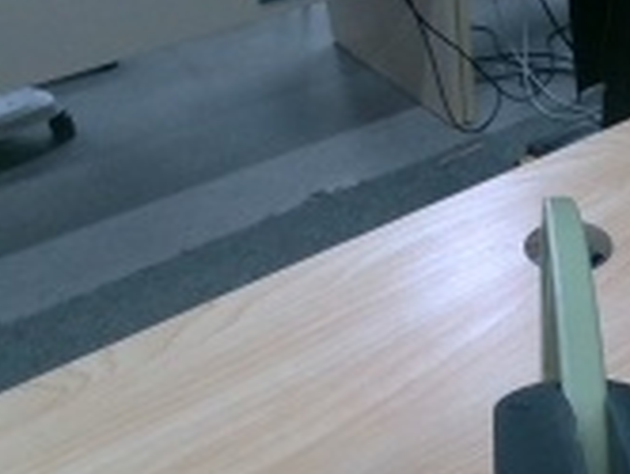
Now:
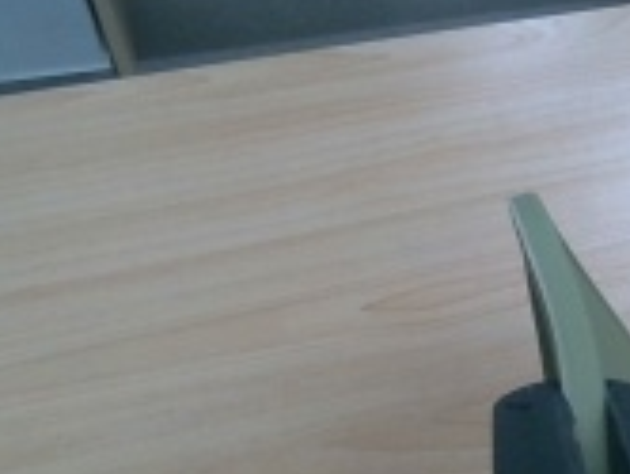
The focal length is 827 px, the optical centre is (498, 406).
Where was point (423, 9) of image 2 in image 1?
[172, 180]
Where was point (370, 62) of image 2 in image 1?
out of view
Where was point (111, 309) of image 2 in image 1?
out of view
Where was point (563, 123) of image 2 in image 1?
out of view
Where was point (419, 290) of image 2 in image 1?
out of view
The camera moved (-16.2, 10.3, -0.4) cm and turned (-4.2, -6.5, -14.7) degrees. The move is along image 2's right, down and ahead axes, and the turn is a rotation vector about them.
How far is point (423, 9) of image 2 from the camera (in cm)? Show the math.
In image 1: (172, 180)
Lens distortion: small
Without the rotation = (172, 180) rotated by (4.2, 6.5, 14.7) degrees = (342, 59)
Disparity in x = 342 - 423 = -81 px
Pixels from centre = 342 - 498 = -156 px
Depth = (focal length * move right - pixels from centre * move ahead) / disparity = (827 * (-16.2) - (-156) * (-0.4)) / (-81) = (-13397.4 - 62.4) / (-81) = -13459.8 / (-81) = 166.2 cm
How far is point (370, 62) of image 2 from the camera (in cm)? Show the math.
In image 1: out of view, so can't triangulate
Estimated depth: about 39.6 cm
